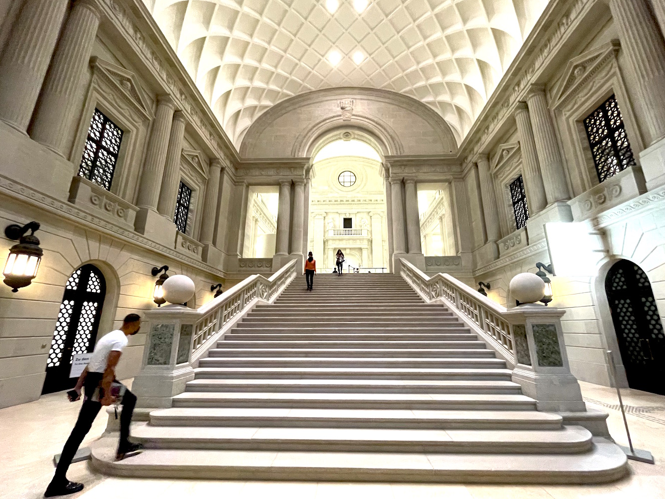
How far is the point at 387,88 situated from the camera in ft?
54.3

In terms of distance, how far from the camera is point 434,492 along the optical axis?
104 inches

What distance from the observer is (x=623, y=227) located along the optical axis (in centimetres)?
647

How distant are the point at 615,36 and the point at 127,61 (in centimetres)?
1297

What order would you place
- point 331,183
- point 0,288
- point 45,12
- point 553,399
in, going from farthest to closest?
point 331,183 → point 45,12 → point 0,288 → point 553,399

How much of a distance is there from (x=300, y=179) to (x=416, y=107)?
7.51 meters

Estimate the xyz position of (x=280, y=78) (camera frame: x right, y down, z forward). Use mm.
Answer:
(-2659, -8706, 15567)

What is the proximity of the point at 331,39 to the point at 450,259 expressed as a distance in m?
11.7

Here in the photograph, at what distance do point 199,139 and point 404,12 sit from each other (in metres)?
10.2

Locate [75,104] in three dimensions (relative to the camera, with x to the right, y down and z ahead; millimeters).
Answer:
(-5659, -3195, 6820)

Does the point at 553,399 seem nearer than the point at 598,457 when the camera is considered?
No

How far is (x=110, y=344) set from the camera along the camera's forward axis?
3009mm

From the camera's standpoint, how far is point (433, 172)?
51.6 feet

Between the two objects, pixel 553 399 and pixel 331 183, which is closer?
pixel 553 399

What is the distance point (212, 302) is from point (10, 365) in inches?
134

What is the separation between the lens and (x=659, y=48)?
6114 millimetres

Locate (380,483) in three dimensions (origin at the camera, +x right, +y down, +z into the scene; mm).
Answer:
(449, 2162, 2807)

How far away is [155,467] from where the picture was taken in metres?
2.94

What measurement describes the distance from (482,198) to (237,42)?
41.4 feet

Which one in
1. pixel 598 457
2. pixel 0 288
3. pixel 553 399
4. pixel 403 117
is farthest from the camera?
pixel 403 117

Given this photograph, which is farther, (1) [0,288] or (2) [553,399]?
(1) [0,288]

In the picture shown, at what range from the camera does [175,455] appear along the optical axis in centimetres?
317

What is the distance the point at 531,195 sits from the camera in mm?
9727
